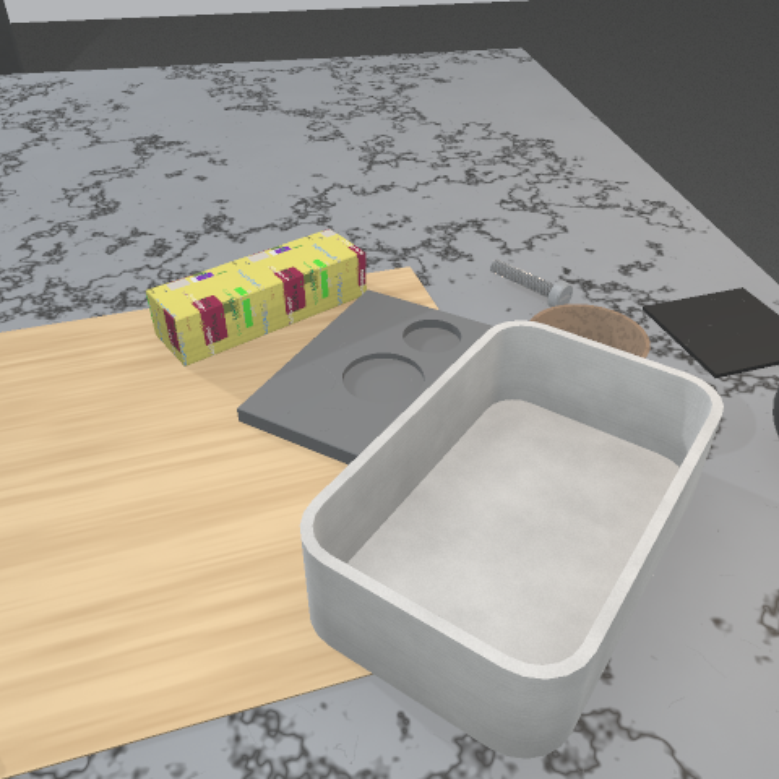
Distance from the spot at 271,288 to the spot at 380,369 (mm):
86
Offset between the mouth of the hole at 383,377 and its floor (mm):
4
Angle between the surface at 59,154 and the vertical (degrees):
90
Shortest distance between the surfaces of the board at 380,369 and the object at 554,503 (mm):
11
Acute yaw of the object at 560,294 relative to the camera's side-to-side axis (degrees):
46
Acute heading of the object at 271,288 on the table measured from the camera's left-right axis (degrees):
37
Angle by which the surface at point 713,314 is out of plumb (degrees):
90
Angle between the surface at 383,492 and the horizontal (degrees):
90
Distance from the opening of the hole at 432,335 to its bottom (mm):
6
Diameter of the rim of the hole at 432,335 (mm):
36
